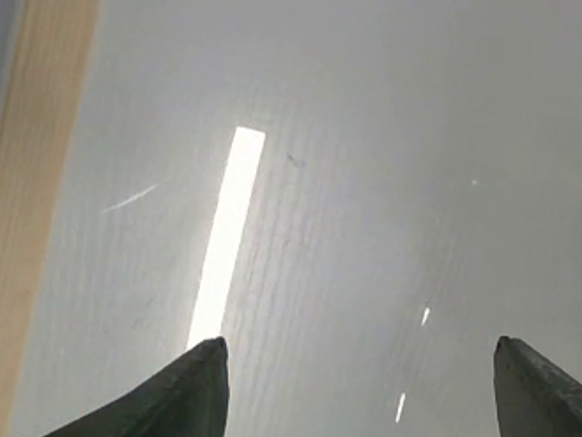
1. Is it the case that the spot at (115, 30) lies farther from the camera than the spot at (248, 409)?
no
2. Is it the case that the rail seen at (45, 160) lies farther from the camera than the spot at (303, 367)?
no
3. Is it the case that the spot at (216, 245) lies farther from the camera than the spot at (62, 18)?
yes
4. Need depth of the spot at (298, 76) from the camera.
roughly 0.234 m
5. The spot at (275, 328) is how far from the camera?
roughly 0.257 m
6. Give me the direct distance from the spot at (62, 18) to the rail seen at (45, 160).
roughly 0.040 m
7. I'm wondering how far the spot at (303, 367) is from the spot at (275, 328).
roughly 0.022 m
